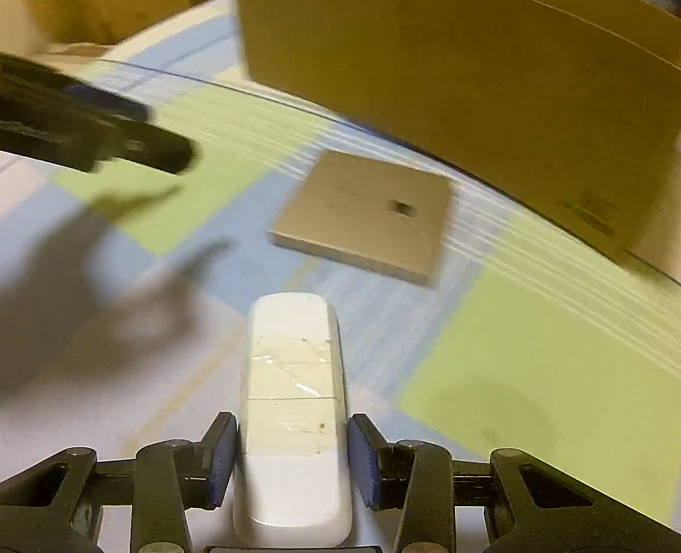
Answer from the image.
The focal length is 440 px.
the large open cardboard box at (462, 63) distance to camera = 231 mm
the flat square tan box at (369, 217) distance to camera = 244 mm
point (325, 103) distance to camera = 330 mm
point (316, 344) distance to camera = 159 mm
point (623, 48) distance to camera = 161 mm
